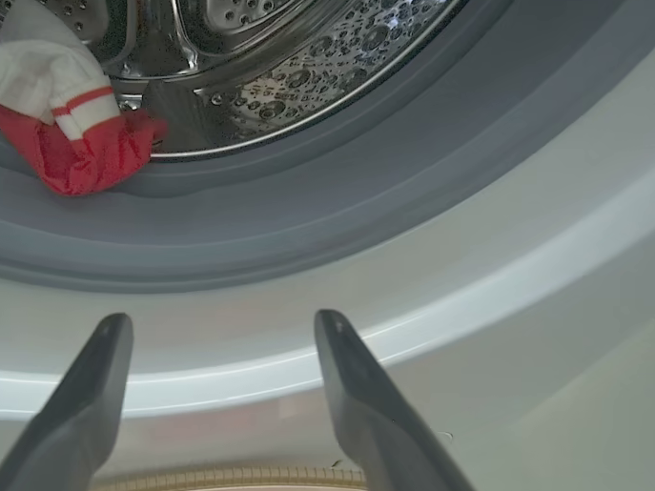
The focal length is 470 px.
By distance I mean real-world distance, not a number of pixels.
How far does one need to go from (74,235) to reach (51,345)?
6.9 cm

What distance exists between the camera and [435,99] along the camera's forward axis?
0.641ft

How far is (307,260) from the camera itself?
0.207 metres

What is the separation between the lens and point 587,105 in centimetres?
18.1

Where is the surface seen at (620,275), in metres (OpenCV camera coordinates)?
(0.134, 0.015, 0.250)

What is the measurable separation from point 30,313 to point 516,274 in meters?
0.222

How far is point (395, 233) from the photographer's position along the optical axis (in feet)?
0.688

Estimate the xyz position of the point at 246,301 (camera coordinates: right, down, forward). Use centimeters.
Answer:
(-3.8, 2.6, 21.7)

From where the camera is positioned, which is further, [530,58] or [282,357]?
[282,357]

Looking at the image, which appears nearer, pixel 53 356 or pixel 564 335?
pixel 53 356

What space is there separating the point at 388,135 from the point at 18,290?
0.539 feet

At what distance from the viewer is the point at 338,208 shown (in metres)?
0.188

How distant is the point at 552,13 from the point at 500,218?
0.079 metres

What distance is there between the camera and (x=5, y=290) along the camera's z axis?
0.165 m

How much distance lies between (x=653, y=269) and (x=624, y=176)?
6.6 centimetres

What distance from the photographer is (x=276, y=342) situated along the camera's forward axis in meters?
0.239

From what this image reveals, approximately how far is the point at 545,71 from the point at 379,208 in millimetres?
68

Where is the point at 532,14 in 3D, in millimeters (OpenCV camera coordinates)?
(67, -77, 177)

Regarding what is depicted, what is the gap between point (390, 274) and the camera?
9.09 inches

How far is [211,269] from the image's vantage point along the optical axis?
195mm

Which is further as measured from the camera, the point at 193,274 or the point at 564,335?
the point at 564,335
